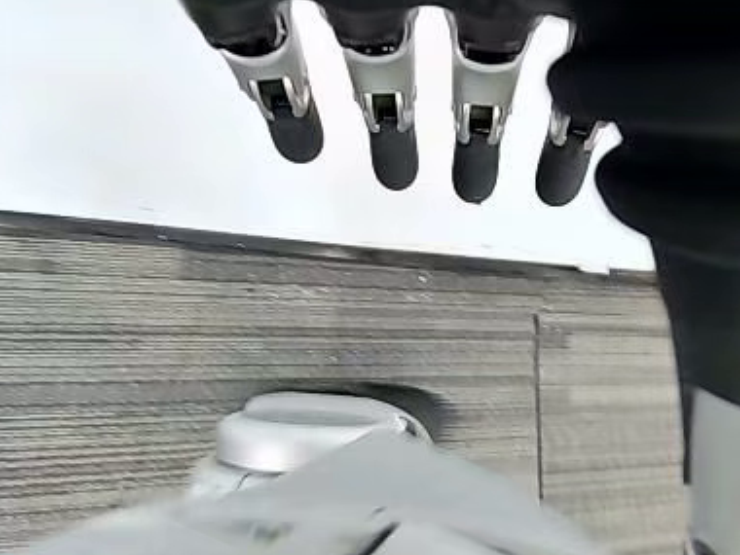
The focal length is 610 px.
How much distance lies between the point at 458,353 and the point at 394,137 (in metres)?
0.514

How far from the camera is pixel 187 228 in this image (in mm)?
553

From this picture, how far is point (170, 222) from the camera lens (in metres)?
0.543

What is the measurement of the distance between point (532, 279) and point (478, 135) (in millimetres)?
554

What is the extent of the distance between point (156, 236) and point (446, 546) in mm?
488

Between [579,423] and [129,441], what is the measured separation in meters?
0.466

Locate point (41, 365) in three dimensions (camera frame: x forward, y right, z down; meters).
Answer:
(0.548, -0.275, 0.076)

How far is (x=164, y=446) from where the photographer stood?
1.823 ft

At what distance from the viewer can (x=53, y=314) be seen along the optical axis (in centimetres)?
55.8

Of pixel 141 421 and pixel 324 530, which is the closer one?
pixel 324 530

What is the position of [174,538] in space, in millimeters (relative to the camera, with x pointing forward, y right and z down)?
(144, -45, 61)

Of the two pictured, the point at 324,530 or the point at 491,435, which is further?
the point at 491,435

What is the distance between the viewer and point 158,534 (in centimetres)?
15.0

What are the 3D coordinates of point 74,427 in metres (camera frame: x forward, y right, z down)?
(0.543, -0.250, 0.130)

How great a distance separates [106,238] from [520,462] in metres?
0.466

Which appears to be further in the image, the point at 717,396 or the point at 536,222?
the point at 536,222

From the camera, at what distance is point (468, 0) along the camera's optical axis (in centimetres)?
6.4

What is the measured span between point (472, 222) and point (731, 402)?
1.771 feet

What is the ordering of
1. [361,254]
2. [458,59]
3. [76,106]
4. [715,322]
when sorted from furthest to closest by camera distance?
[361,254] → [76,106] → [458,59] → [715,322]

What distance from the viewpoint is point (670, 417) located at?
2.324ft

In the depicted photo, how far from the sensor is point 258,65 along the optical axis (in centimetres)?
11.9

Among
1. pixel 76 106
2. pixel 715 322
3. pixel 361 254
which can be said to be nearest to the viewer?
pixel 715 322

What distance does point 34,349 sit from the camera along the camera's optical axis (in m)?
0.549
